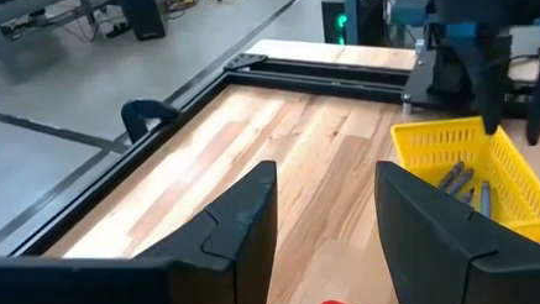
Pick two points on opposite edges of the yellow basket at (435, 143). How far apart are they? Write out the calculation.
Real size ≈ 7.2 cm
Edges: (469, 190), (502, 131)
Size in the image = √((502 - 469)² + (190 - 131)²) = 68 px
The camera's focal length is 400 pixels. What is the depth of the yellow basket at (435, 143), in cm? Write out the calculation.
Distance = focal length × real size / size in the image = 400 × 7.2 / 68 = 42.4 cm
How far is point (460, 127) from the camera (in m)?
0.443
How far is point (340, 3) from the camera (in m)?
2.021
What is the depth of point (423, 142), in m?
0.452
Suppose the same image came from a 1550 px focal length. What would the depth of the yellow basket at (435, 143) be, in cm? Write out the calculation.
Distance = focal length × real size / size in the image = 1550 × 7.2 / 68 = 164.1 cm
